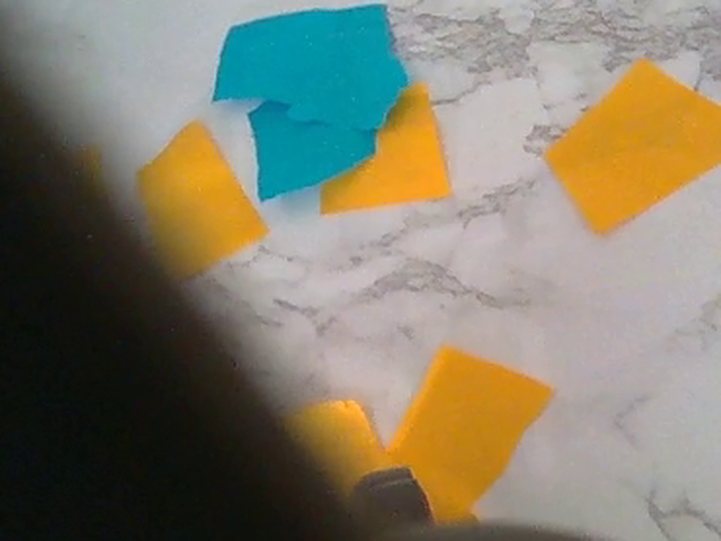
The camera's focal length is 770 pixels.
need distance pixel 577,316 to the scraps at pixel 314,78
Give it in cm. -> 14.8cm
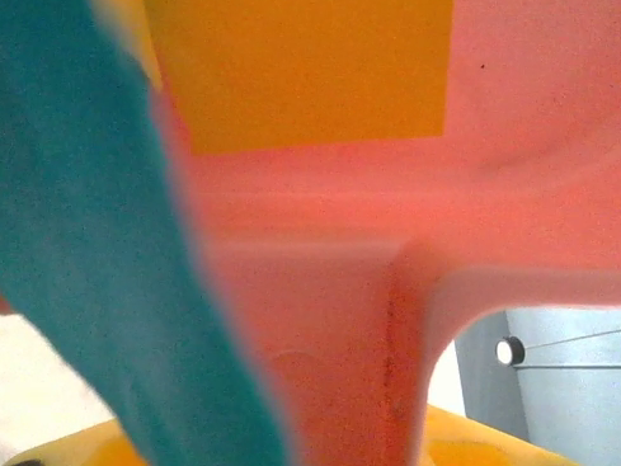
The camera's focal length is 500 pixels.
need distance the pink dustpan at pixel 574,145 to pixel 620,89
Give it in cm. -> 1.0cm
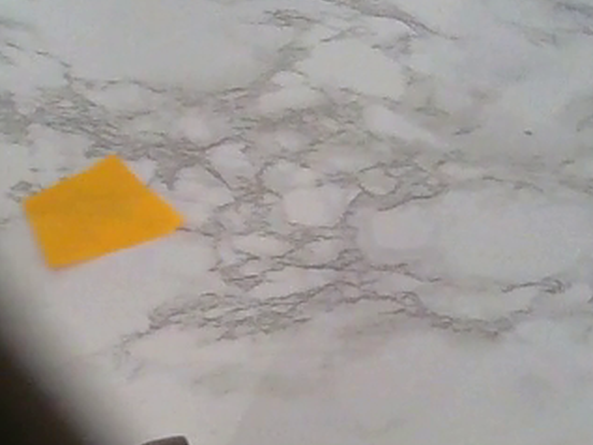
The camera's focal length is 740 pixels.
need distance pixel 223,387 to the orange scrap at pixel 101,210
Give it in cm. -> 9.9cm
